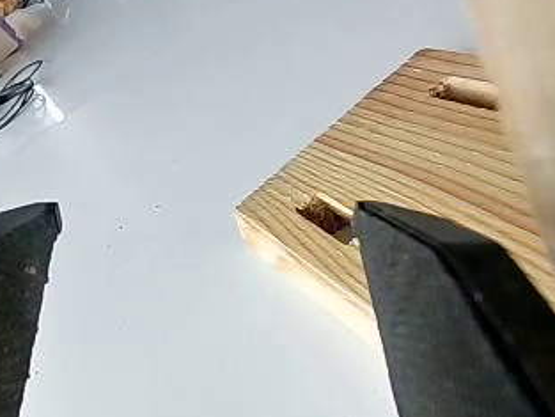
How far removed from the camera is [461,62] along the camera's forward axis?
256 millimetres

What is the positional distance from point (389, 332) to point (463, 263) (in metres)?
0.024

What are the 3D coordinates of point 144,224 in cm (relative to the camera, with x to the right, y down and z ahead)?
(-8.4, 1.0, 33.1)

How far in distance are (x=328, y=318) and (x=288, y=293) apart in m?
0.025

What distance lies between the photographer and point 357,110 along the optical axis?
0.859 feet

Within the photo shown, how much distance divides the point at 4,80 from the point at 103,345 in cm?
59.9

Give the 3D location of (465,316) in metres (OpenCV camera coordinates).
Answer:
(0.022, 0.013, 0.069)

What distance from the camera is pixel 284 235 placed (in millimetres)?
225

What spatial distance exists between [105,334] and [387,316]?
8.55 inches

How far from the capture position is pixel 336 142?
0.825ft

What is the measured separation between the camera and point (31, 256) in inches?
3.28

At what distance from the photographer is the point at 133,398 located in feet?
0.783

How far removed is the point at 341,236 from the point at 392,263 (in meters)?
0.129

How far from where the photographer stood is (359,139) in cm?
24.8

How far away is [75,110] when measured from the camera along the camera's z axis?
20.78 inches

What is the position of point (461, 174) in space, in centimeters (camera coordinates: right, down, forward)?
(6.8, -1.3, 21.6)

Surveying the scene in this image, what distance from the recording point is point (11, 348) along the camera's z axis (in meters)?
0.075
